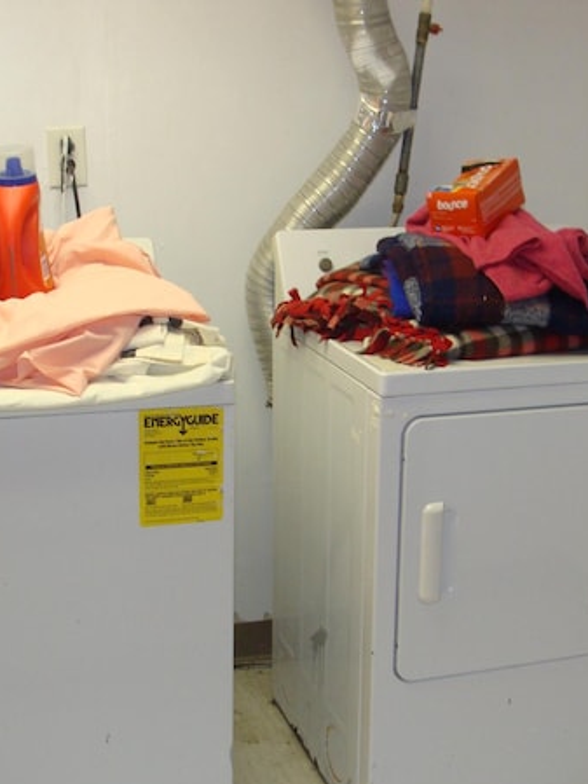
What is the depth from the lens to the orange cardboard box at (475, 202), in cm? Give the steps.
Edge pixels: (426, 199), (525, 199)
True size across the view ≈ 18.1 cm
Size in pixels = 525 − 426 = 99 px
Focal length ≈ 1140 px
Distance = focal length × true size ÷ size in pixels = 1140 × 18.1 ÷ 99 = 208.4 cm
